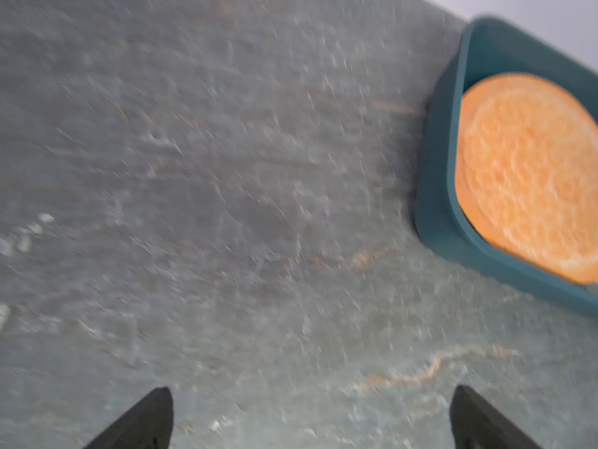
**Q: how far are the fingertips from the orange coaster at pixel 537,173?**
Around 12.8in.

